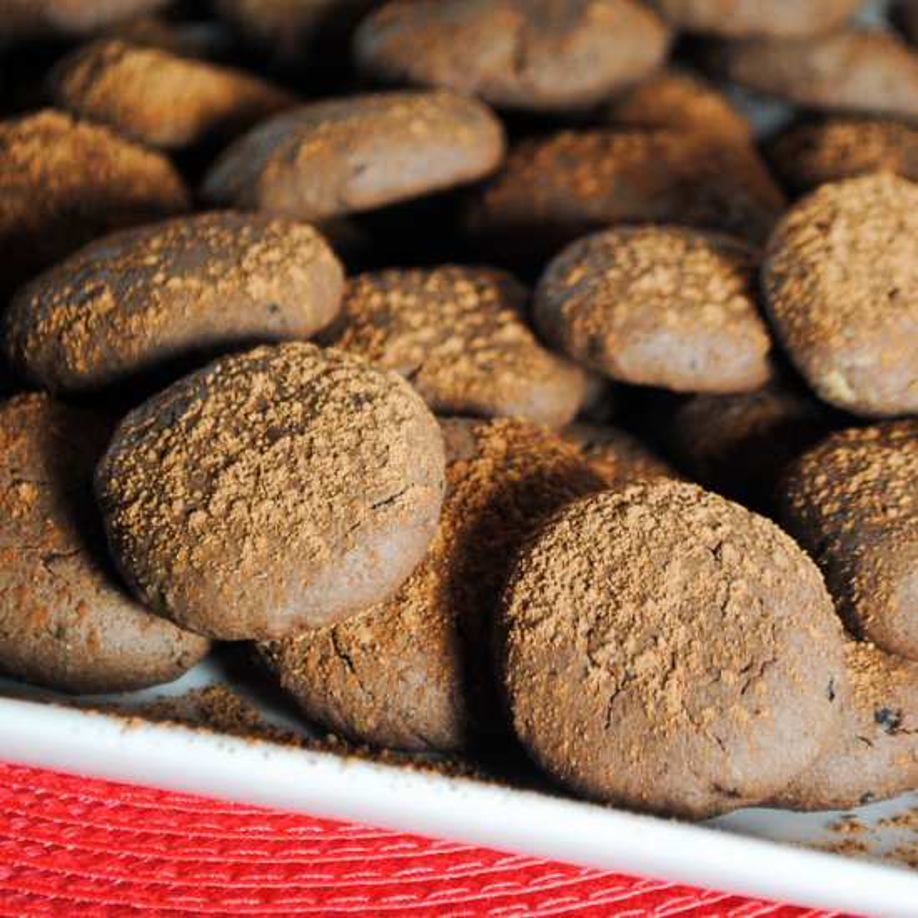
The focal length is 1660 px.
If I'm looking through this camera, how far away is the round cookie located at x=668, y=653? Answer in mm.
239

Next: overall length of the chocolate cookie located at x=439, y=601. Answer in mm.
56

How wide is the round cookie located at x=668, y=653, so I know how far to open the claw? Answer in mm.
53

